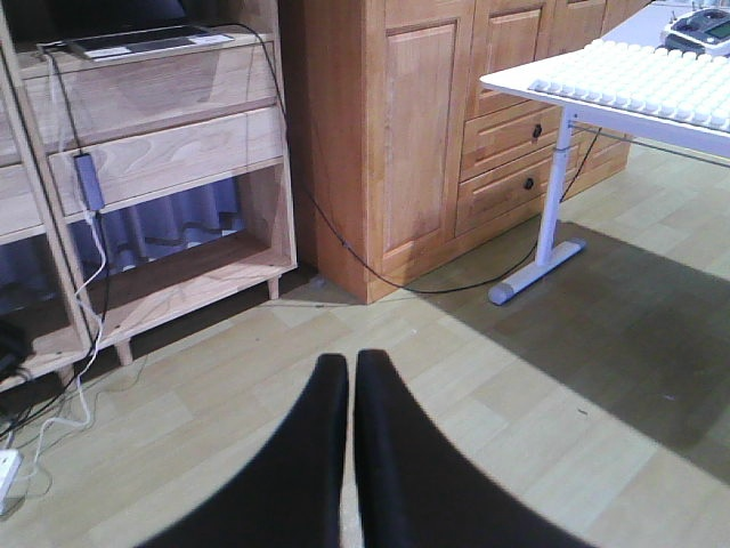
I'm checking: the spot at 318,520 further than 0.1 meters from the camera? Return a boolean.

false

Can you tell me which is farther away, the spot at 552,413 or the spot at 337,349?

spot at 337,349

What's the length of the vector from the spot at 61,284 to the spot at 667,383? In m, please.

1.46

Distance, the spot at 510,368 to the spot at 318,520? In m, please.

1.47

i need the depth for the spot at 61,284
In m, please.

1.29

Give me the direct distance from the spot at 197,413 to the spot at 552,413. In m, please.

0.83

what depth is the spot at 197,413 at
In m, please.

1.33

